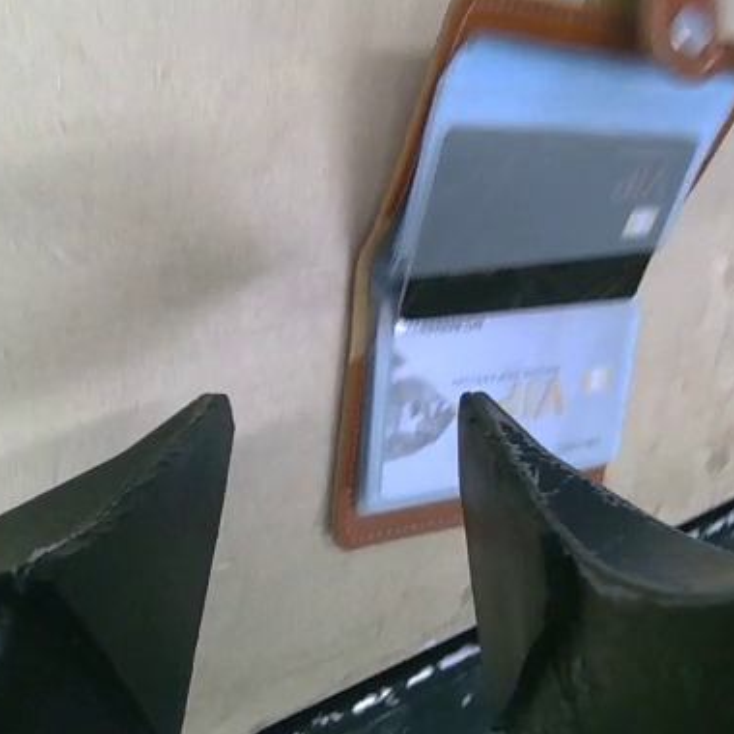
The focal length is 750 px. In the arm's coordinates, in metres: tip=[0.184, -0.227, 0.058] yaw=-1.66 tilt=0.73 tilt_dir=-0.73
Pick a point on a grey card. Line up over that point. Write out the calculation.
Grey card: at (539, 199)
Going straight down, the gripper lands at: (257, 335)
Error right in the image ≈ 0.068 m
Error up in the image ≈ 0.033 m
Image right, in the arm's axes = (cos(yaw), sin(yaw)) = (cos(-1.66), sin(-1.66)) = (-0.089, -0.996)
Image up, in the arm's axes = (-sin(yaw), cos(yaw)) = (0.996, -0.089)
Move = error right · image right + error up · image up = 0.068 · (-0.089, -0.996) + 0.033 · (0.996, -0.089) = (0.027, -0.071) m
Target = tip + move = (0.184, -0.227) + (0.027, -0.071) = (0.211, -0.298) m
Length of the move = √(0.027² + (-0.071)²) = 0.076 m
Lined up to begin with (within 0.02 m)? 0.076 ≥ 0.02, so no
